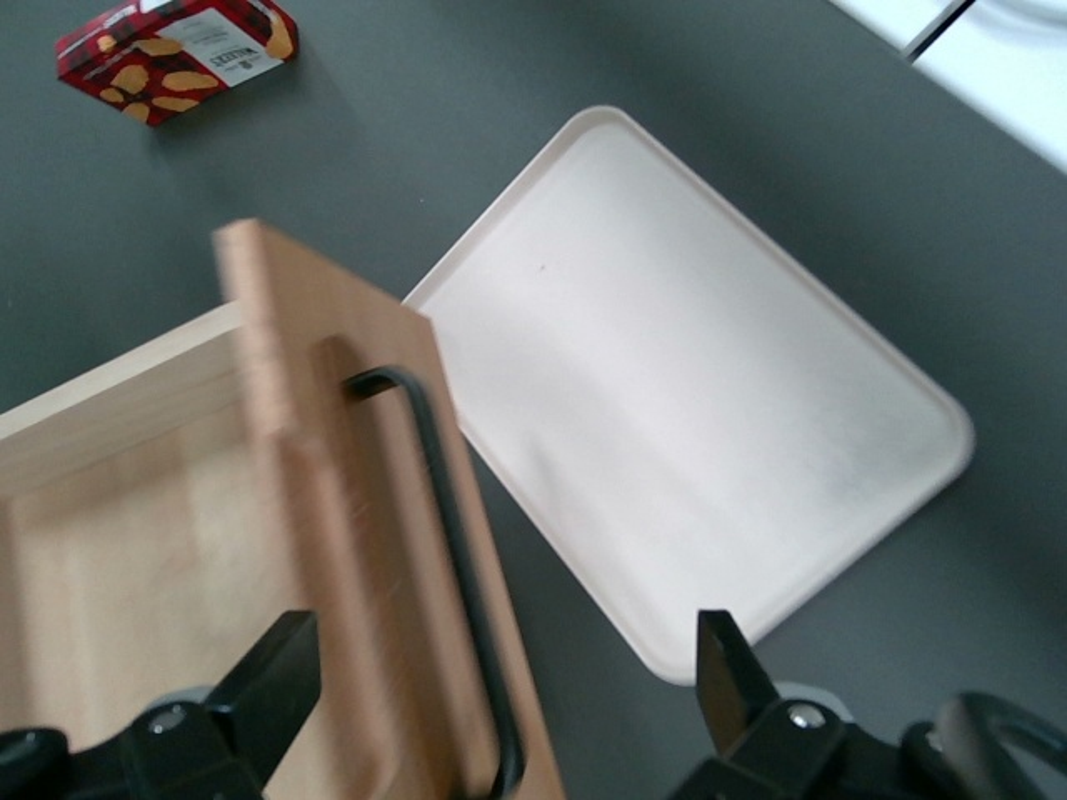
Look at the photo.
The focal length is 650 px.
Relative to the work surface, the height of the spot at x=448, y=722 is 29.6cm.
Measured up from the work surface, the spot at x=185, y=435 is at 23.3cm.
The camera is 48.7cm above the work surface.
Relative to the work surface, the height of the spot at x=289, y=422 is 33.6cm.
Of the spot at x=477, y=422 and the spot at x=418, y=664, the spot at x=477, y=422 is lower.
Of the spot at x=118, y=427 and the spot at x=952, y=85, the spot at x=952, y=85 is lower.
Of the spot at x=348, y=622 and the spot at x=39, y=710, the spot at x=348, y=622 is higher.
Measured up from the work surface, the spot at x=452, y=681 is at 29.2cm.
